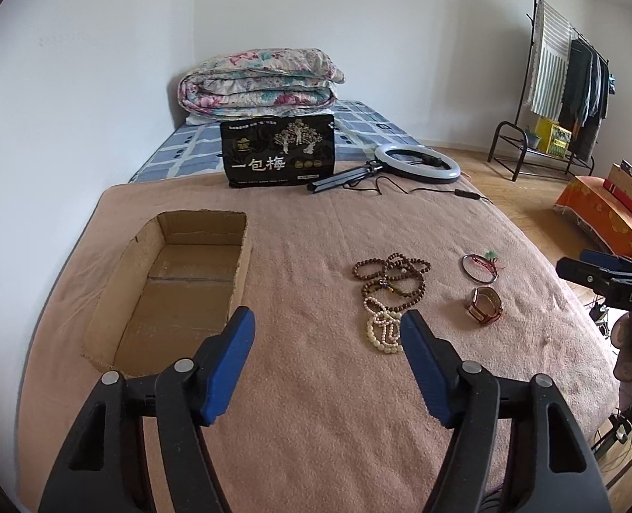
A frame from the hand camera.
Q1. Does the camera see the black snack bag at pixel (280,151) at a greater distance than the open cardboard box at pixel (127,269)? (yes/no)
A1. Yes.

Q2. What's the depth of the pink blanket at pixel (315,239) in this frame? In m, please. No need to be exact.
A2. Around 0.44m.

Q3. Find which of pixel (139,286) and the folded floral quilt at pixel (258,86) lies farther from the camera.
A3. The folded floral quilt at pixel (258,86).

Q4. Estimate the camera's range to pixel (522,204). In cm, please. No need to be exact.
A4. Around 126cm.

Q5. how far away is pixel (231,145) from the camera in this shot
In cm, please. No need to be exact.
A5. Around 50cm.

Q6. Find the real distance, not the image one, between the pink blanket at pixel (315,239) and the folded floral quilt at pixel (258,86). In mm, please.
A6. Around 933mm.

